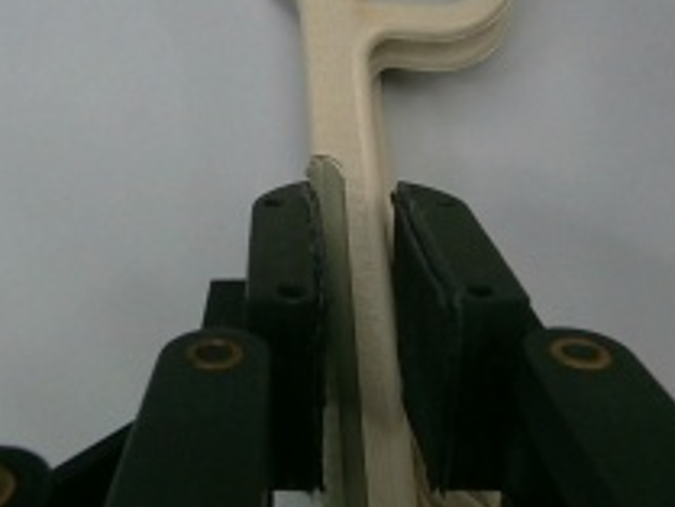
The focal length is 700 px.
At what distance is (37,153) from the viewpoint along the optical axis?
136 millimetres

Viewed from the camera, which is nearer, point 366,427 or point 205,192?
point 366,427

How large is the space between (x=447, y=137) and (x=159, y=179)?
5.4 centimetres

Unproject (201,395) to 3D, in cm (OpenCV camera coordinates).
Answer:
(-1.2, 1.3, 6.3)

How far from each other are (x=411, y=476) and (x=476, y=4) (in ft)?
0.228

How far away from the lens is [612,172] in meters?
0.120

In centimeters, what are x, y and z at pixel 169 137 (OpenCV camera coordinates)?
(-3.3, -2.3, 13.3)

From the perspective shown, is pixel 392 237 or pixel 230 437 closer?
pixel 230 437

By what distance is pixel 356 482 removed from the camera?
8.7cm

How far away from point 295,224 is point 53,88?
0.080 metres

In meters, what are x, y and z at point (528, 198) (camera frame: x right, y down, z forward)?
(0.032, -0.010, 0.121)

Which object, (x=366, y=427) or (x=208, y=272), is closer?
(x=366, y=427)

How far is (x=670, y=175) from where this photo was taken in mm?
119

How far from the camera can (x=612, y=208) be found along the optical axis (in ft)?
0.391

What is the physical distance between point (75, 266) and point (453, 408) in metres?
0.083

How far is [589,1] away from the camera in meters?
0.128

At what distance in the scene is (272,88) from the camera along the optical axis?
0.133 meters

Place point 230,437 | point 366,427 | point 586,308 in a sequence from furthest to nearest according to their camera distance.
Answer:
1. point 586,308
2. point 366,427
3. point 230,437

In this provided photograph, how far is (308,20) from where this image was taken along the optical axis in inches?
4.21

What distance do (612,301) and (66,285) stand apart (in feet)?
0.313

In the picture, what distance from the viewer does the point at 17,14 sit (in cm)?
14.6

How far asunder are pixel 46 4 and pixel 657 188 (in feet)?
0.416

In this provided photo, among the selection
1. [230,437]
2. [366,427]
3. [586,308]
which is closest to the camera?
[230,437]
